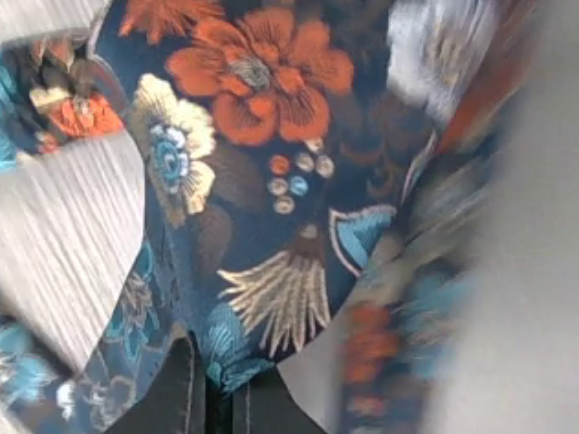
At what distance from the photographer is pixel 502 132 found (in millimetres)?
232

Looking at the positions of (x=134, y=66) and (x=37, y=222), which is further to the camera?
(x=37, y=222)

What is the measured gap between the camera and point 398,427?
23.7cm

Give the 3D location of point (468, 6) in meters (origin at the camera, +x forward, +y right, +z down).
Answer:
(0.134, 0.032, -0.037)

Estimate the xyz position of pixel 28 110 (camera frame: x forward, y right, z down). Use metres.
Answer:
(0.254, -0.094, -0.038)

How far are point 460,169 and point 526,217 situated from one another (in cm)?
3.7

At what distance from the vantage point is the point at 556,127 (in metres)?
0.232

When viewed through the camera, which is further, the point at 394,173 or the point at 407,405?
the point at 407,405

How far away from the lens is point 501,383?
24.9 cm

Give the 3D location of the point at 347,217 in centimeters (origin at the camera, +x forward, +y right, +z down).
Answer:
(11.4, 0.9, 0.0)

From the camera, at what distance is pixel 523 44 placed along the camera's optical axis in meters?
0.228

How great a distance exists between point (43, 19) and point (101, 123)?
4.4 centimetres

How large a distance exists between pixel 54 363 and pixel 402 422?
13.6 cm

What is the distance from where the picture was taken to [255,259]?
0.358 feet

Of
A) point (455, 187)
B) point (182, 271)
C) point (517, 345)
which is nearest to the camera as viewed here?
point (182, 271)

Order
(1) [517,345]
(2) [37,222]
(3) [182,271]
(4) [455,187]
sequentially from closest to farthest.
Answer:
(3) [182,271]
(4) [455,187]
(1) [517,345]
(2) [37,222]

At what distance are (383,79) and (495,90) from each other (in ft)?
0.356

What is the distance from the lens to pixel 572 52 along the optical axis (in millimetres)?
228

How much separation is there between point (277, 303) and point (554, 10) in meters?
0.162

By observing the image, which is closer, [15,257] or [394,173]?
[394,173]

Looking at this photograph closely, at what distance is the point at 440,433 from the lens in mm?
256

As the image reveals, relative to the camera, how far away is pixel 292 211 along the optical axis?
111mm

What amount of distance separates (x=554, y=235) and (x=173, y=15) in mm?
161
